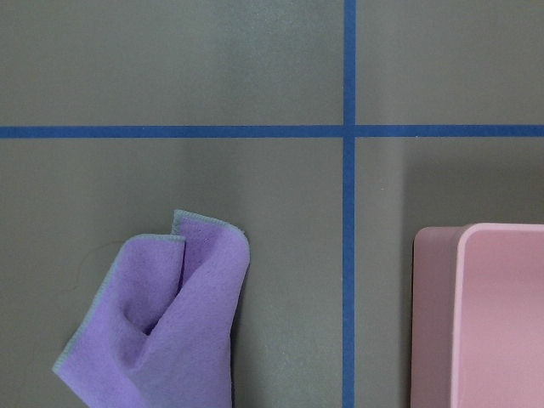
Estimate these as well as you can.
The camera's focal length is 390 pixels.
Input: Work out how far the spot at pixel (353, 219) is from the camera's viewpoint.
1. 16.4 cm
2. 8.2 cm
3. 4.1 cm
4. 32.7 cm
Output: 4
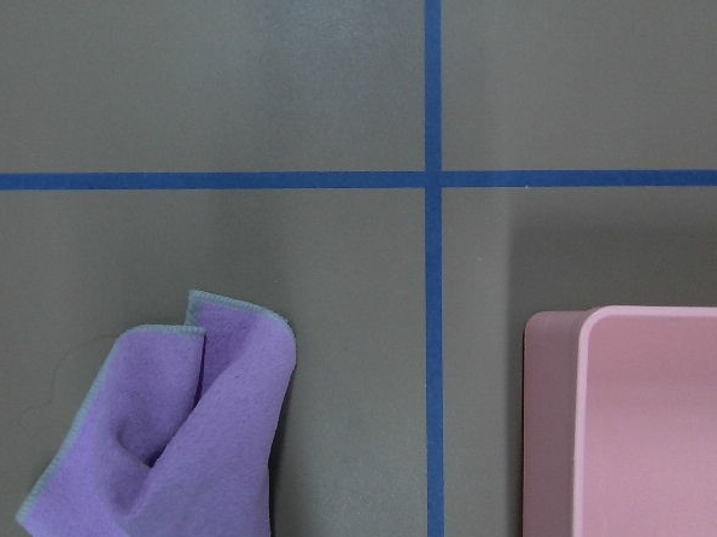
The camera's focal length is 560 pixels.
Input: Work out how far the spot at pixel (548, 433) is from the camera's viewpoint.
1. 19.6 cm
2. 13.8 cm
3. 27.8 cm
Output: 3
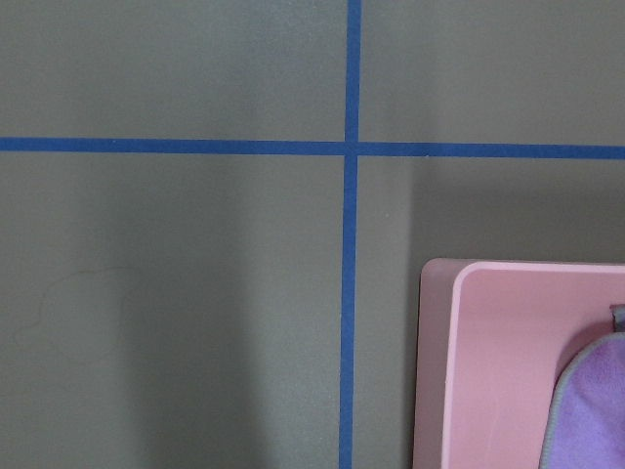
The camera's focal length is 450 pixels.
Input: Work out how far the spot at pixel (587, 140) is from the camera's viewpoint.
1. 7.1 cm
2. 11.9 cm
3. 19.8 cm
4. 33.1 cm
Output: 4
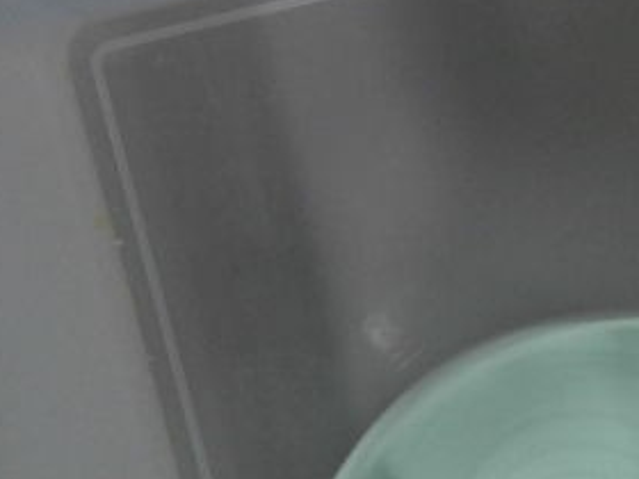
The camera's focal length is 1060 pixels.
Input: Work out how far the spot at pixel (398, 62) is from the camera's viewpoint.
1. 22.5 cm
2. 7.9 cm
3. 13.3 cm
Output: 1
